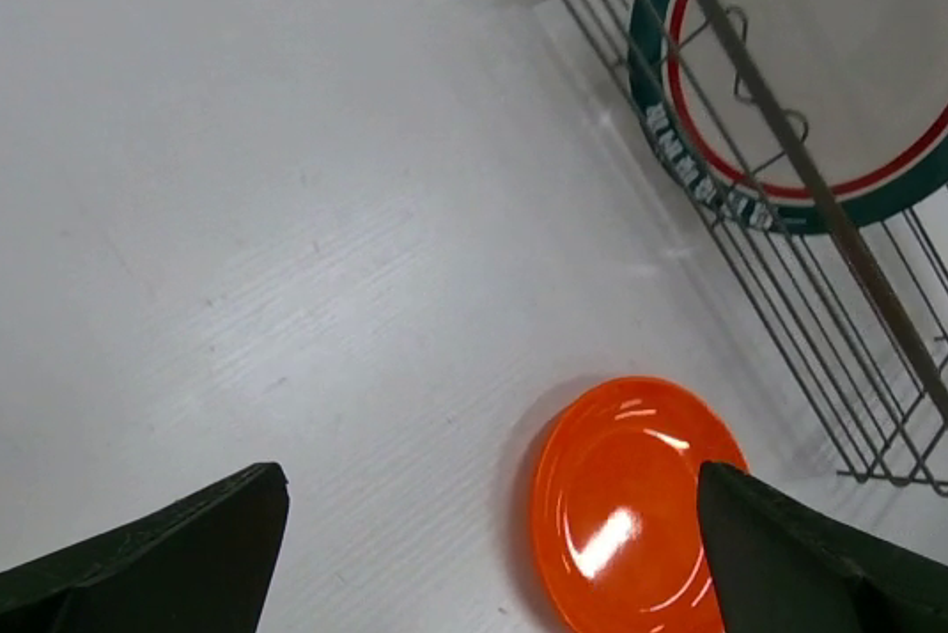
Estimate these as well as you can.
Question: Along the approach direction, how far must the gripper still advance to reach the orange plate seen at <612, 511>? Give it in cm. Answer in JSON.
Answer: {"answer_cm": 10.3}

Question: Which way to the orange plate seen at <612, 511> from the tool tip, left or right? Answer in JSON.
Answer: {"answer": "right"}

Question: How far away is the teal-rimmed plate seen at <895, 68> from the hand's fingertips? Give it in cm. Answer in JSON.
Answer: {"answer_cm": 33.2}

